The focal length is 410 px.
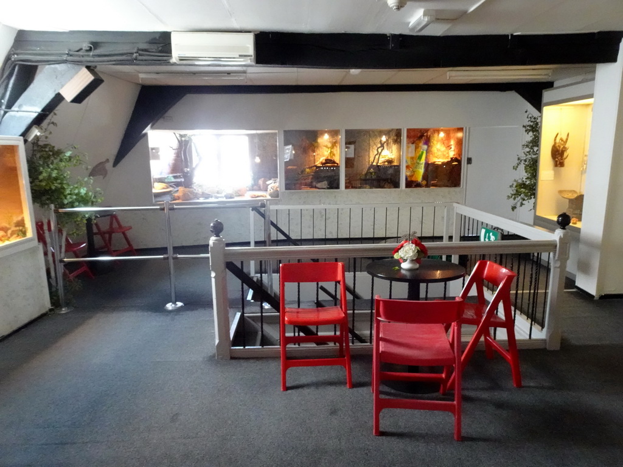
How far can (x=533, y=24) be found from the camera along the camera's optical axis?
3.64 m

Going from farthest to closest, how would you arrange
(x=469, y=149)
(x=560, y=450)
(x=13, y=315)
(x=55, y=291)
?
(x=469, y=149) → (x=55, y=291) → (x=13, y=315) → (x=560, y=450)

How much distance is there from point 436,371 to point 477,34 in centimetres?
312

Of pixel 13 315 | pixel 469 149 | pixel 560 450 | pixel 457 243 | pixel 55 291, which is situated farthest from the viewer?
pixel 469 149

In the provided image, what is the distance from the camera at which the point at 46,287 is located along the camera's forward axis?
4.16m

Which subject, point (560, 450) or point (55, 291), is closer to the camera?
point (560, 450)

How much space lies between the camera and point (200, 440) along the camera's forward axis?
2.30 meters

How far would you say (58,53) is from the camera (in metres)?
3.72

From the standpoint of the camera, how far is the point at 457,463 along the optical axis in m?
2.10

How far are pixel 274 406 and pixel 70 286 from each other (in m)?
3.34

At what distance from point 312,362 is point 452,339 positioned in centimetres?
93

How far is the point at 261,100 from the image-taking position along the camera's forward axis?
6996 mm

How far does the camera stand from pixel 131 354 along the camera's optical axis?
3.34 meters

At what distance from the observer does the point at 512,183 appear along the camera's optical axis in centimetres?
742

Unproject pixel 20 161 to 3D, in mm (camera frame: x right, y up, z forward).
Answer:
(-2663, 659, 3795)

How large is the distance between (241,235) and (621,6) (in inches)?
230

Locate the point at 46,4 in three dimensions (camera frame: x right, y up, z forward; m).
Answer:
(-1.98, 1.71, 3.10)

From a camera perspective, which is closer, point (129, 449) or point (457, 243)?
point (129, 449)

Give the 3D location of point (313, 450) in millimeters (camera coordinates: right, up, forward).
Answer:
(11, -1154, 2207)

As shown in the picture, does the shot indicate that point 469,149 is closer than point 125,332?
No

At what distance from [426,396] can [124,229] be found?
16.4 ft

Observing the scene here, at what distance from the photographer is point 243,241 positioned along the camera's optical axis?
24.4 feet

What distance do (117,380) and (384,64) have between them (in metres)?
3.53
